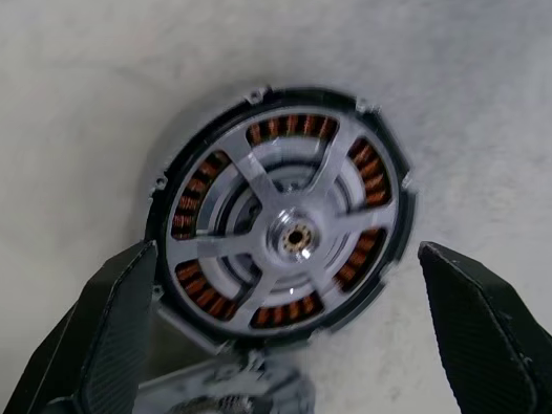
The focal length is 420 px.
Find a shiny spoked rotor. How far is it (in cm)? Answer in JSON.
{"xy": [283, 219], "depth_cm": 12.3}
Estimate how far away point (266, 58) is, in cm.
13.2
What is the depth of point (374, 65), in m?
0.146
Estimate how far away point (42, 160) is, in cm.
12.3
